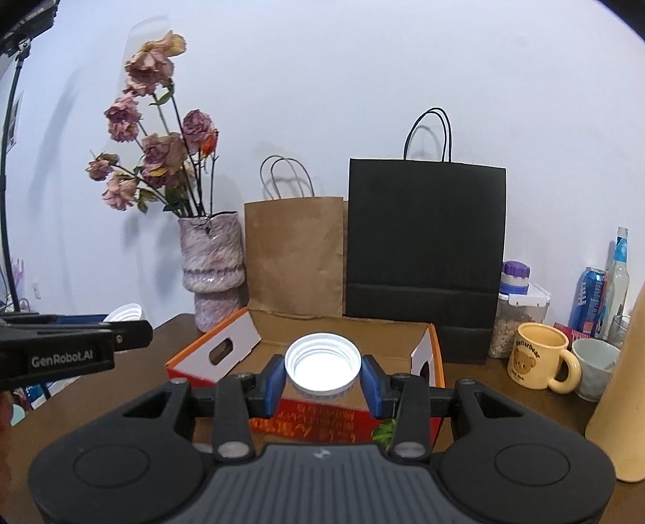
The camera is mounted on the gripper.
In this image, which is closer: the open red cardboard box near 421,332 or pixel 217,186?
The open red cardboard box near 421,332 is closest.
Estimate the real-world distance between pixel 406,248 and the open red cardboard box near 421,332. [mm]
About 137 mm apart.
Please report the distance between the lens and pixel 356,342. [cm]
About 50.2 cm.
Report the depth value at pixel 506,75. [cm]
39.5 cm from the camera.
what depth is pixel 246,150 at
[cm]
About 57.4 cm.
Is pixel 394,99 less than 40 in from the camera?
Yes.
